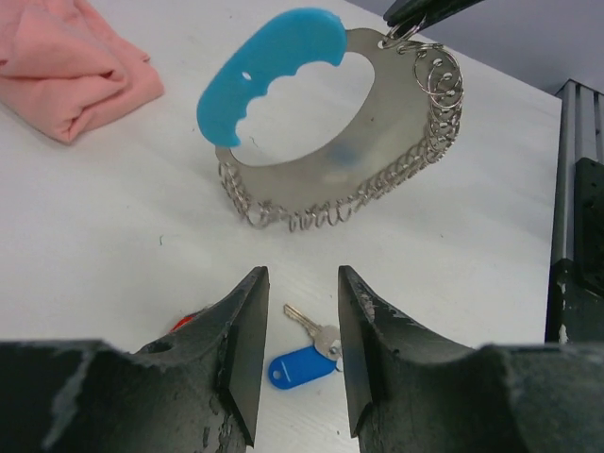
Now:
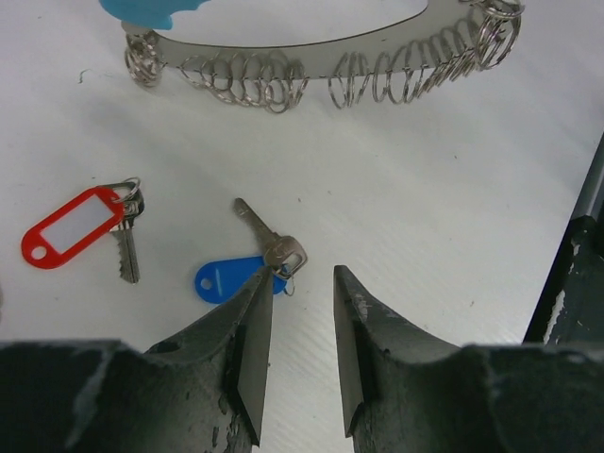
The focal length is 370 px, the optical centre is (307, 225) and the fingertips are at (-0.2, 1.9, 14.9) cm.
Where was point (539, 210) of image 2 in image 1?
[521, 264]
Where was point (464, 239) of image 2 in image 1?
[466, 299]
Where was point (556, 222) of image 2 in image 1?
[538, 270]
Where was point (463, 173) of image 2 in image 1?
[451, 246]
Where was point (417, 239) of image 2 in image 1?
[429, 306]
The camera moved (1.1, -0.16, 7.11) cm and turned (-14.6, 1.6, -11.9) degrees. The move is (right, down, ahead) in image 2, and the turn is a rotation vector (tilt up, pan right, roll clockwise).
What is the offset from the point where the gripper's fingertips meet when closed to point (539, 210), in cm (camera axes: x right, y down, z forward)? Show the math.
Same point in image 1: (521, 264)
Lens distortion: small
With the camera's turn undone = (521, 264) rotated by (14.6, -1.6, 11.9) degrees = (503, 211)
Parallax in x = 503 - 539 = -36 px
Pixels from centre = 503 - 307 = 196 px
Depth = (focal length * move right - pixels from centre * move ahead) / parallax = (370 * 1.1 - 196 * 7.11) / (-36) = (407 - 1393.56) / (-36) = -986.56 / (-36) = 27.4 cm
Right of the camera ≈ 17.4 cm
Down from the camera ≈ -1.1 cm
From the fingertips = (right, down, depth) - fingertips = (17.4, -1.1, 27.4) - (-0.2, 1.9, 14.9) = (17.6, -3.0, 12.5) cm
Between the fingers? no
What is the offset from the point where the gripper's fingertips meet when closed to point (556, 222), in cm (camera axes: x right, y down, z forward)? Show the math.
Same point in image 1: (538, 270)
Lens distortion: small
With the camera's turn undone = (538, 270) rotated by (14.6, -1.6, 11.9) degrees = (517, 220)
Parallax in x = 517 - 556 = -39 px
Pixels from centre = 517 - 307 = 210 px
Depth = (focal length * move right - pixels from centre * move ahead) / parallax = (370 * 1.1 - 210 * 7.11) / (-39) = (407 - 1493.1) / (-39) = -1086.1 / (-39) = 27.8 cm
Right of the camera ≈ 19.0 cm
Down from the camera ≈ -0.3 cm
From the fingertips = (right, down, depth) - fingertips = (19.0, -0.3, 27.8) - (-0.2, 1.9, 14.9) = (19.2, -2.2, 12.9) cm
Between the fingers? no
